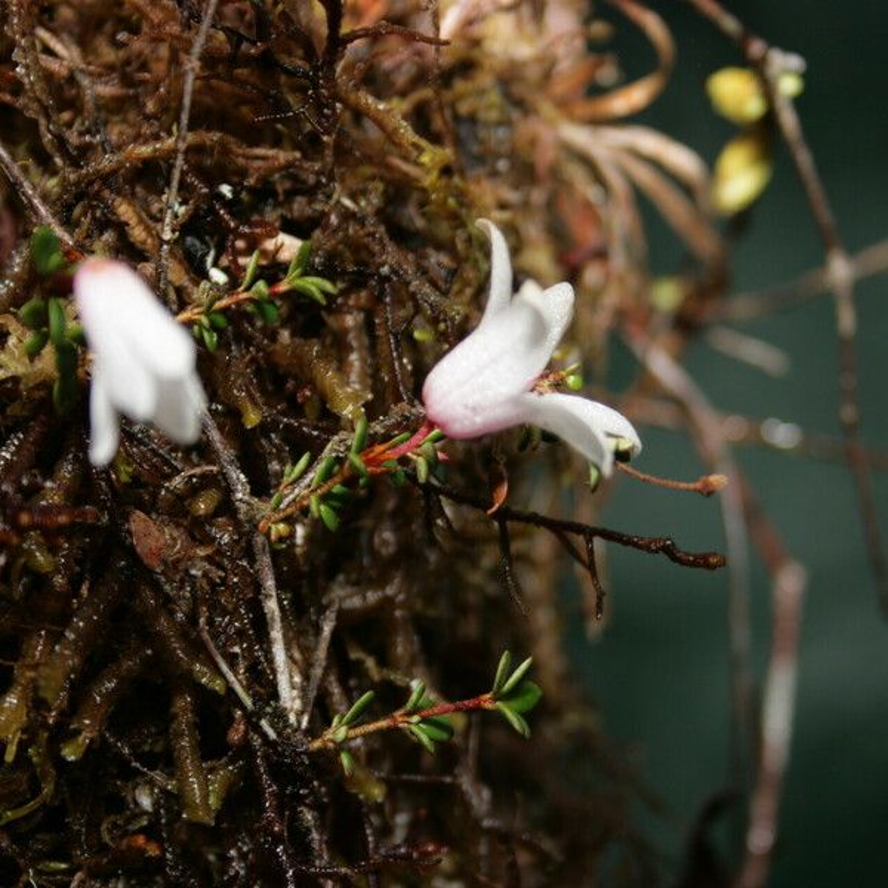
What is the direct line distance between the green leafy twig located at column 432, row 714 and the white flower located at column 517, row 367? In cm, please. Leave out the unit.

2.8

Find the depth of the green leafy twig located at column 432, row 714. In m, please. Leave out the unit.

0.112

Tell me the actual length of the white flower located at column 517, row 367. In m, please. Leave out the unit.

0.021

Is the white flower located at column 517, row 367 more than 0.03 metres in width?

no

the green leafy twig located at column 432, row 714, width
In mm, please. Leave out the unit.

6

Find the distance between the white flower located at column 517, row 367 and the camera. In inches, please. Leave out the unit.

4.2

